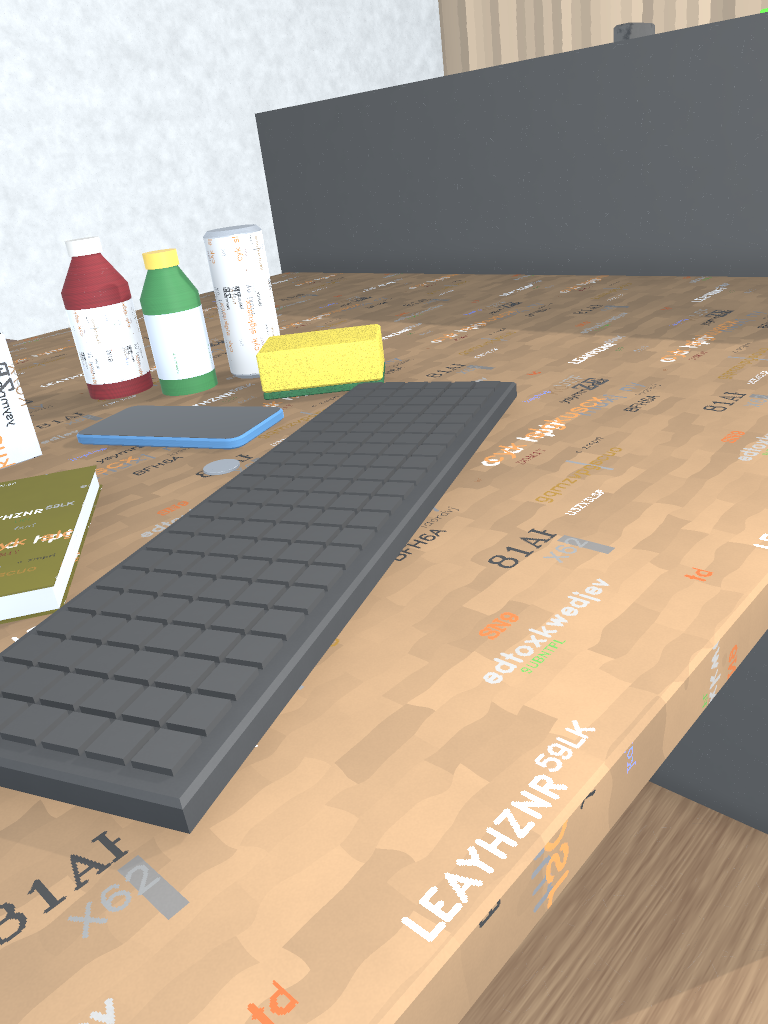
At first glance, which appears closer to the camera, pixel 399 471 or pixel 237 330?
pixel 399 471

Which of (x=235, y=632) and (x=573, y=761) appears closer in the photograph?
(x=573, y=761)

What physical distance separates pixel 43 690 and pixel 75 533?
0.544ft

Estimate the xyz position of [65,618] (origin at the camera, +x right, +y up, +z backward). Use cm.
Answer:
(-13.8, -4.6, -34.6)

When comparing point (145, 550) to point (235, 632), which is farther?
point (145, 550)

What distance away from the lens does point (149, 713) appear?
0.909 feet

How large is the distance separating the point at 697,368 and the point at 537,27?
385.3 centimetres

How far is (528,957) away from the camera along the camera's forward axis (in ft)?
3.48

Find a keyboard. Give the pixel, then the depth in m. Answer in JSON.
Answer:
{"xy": [230, 607], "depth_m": 0.337}

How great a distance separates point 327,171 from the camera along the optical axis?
4.196 feet

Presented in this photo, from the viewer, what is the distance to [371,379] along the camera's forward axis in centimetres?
67.5

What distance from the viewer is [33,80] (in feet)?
9.09

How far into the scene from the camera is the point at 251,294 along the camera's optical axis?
0.73 meters

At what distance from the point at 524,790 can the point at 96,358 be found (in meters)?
0.62

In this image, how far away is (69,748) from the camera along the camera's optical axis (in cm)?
26.6

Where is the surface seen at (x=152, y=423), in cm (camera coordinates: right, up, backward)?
(-18.4, 7.0, -63.4)

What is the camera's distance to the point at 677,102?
0.89 m

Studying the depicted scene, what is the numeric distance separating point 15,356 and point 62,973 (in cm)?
94.6
